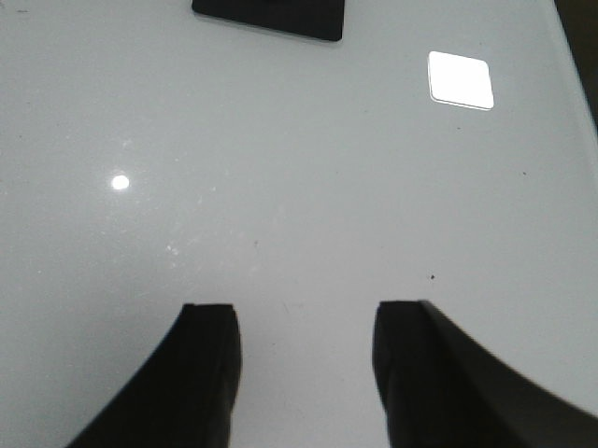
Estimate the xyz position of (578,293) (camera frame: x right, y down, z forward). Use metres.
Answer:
(0.244, 0.070, 0.401)

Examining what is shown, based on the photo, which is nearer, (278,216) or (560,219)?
(278,216)

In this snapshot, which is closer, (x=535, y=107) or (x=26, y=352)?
(x=26, y=352)

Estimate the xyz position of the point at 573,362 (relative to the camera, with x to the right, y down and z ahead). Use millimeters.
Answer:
(220, 119, 369)

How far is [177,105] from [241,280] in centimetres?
18.0

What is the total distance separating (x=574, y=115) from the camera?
20.12 inches

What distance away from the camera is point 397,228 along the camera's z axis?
1.319ft

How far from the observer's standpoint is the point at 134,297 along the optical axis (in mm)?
336

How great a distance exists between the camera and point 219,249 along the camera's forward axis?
36.4 centimetres

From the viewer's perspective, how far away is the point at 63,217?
0.357m

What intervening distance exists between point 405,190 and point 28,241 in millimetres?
311

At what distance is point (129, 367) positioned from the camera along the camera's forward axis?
0.314m

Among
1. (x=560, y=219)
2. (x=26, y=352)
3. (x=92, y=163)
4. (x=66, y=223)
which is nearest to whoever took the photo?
(x=26, y=352)

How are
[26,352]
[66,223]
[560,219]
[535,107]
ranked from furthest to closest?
[535,107]
[560,219]
[66,223]
[26,352]

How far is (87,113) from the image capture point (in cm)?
40.6

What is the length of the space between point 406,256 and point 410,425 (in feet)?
1.041

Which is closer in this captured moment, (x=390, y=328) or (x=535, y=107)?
(x=390, y=328)

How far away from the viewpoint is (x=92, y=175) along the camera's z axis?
14.86 inches

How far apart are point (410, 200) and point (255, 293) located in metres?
0.168

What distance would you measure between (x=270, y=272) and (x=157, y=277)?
0.085m

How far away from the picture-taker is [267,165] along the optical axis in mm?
411

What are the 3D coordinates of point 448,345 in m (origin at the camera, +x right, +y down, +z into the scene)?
(0.030, 0.026, 0.091)

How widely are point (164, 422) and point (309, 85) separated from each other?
426mm
